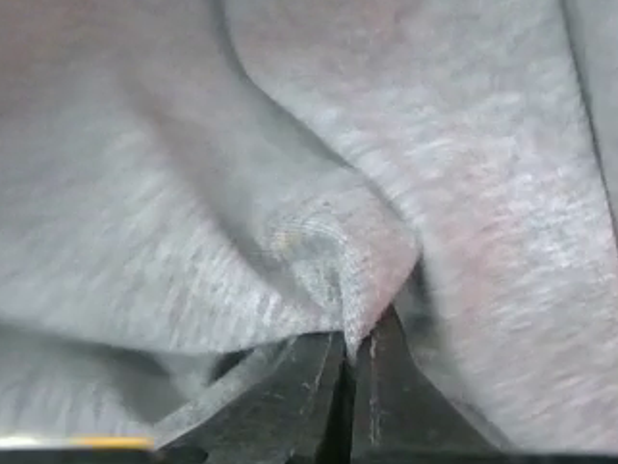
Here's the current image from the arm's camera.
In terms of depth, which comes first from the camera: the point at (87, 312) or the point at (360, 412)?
The point at (360, 412)
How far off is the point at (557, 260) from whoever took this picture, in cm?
14.5cm
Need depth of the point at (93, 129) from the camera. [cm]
14.8cm
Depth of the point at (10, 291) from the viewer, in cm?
14.2cm
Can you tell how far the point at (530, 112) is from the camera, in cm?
15.0cm
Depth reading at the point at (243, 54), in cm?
14.8cm
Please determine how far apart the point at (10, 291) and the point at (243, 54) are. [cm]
6.1cm
